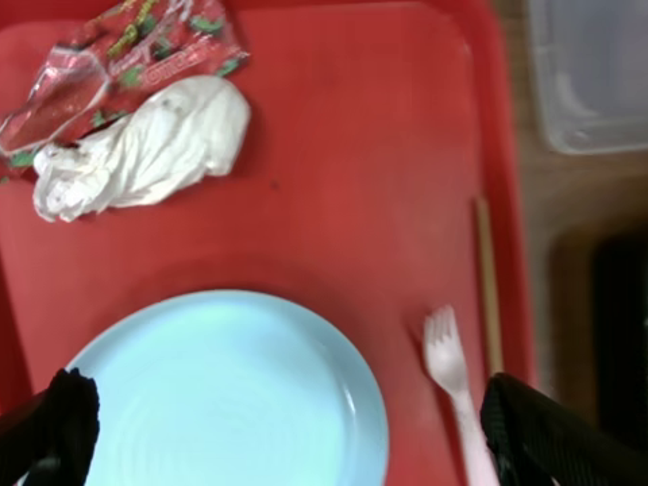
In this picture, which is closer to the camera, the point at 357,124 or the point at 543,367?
the point at 357,124

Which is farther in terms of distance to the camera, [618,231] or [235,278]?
[618,231]

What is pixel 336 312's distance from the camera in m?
0.256

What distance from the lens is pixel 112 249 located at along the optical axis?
0.214 metres

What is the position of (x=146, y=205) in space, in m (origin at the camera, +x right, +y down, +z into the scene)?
(-0.091, -0.019, 0.217)

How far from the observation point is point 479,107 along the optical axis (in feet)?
0.905

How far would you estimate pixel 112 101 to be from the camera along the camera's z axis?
0.198 metres

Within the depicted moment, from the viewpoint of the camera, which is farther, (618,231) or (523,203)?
(618,231)

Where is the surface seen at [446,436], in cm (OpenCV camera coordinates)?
(7.8, 12.5, 28.7)

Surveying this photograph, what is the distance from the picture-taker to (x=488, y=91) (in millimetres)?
271

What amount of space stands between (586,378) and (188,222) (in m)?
0.299

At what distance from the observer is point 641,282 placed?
297 mm

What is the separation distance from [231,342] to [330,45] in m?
0.172

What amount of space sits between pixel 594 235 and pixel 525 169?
76mm

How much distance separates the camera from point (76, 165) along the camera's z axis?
0.187 m

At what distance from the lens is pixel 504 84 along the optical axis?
26.9 centimetres

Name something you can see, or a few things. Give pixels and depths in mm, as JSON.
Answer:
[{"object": "crinkled red wrapper", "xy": [108, 68], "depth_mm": 196}, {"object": "pale-blue plate", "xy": [230, 393], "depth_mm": 234}, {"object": "white fork", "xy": [452, 378], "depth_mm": 279}, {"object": "crumpled white napkin", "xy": [149, 150], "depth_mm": 195}, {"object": "thin wooden stick", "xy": [486, 285], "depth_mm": 286}]

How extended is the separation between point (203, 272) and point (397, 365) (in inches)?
5.16
